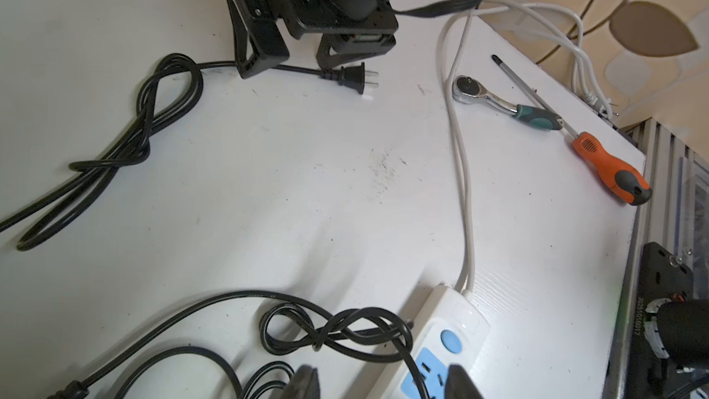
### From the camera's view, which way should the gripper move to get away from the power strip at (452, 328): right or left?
Left

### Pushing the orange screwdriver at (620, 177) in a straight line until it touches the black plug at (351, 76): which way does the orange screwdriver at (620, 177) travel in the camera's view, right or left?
Left

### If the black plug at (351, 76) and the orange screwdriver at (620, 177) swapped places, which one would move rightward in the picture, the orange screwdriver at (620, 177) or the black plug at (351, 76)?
The black plug

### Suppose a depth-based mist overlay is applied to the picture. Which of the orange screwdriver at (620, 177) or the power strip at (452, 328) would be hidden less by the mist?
The power strip

